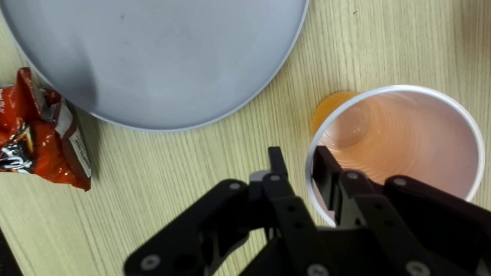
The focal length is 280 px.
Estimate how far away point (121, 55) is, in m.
0.257
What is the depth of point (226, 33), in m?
0.249
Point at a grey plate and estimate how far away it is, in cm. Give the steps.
Location: (164, 61)
Edge pixels: (31, 65), (281, 65)
Size in pixels = 281 - 31 = 250 px
True size ≈ 22.2 cm
Depth = focal length * true size / size in pixels = 280 * 22.2 / 250 = 24.9 cm
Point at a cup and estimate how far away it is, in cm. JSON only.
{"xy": [429, 130], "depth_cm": 20.9}
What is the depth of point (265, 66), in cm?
25.4
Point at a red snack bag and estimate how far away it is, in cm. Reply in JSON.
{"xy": [50, 145], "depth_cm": 23.0}
